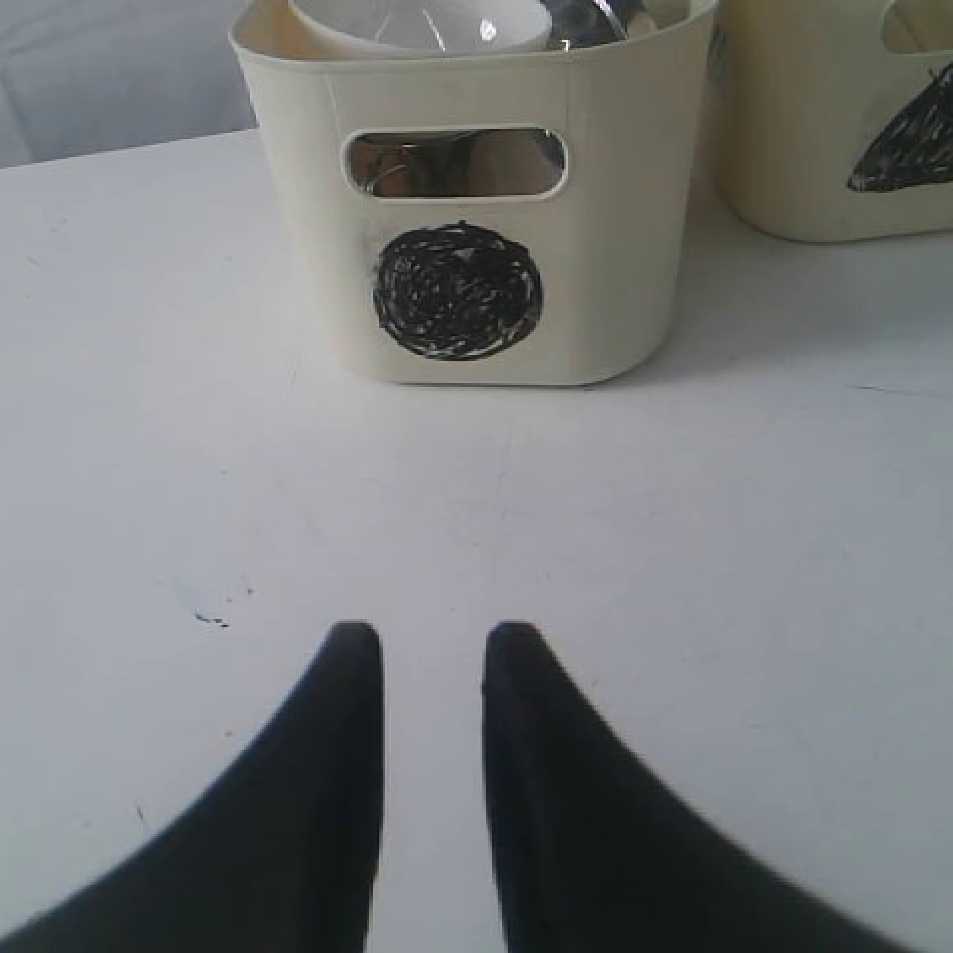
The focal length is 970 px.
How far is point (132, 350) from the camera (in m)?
0.505
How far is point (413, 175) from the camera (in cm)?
39.2
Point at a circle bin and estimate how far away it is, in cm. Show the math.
Position in the image: (475, 217)
Endpoints: (278, 193), (687, 193)
Span in pixels = 687 - 278 = 409 px
Physical span: about 16.0 cm
Depth = focal length * physical span / span in pixels = 970 * 16.0 / 409 = 37.9 cm
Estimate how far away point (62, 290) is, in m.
0.563
